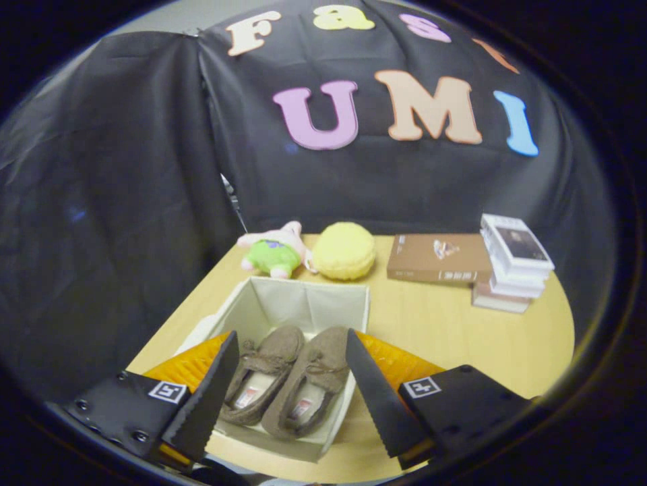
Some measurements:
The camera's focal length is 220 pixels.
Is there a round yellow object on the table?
Yes, a round yellow object sits toward the back of the table.
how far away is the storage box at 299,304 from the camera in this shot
Around 0.344m.
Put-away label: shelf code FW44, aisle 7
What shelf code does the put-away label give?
FW44
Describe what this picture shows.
A gripper with two black and orange jaws reaches toward a pair of brown shoes in an open pale box on a wooden table, with a plush toy, a round yellow object, a brown box and a stack of small boxes or books behind, and colorful letters on a black cloth backdrop.
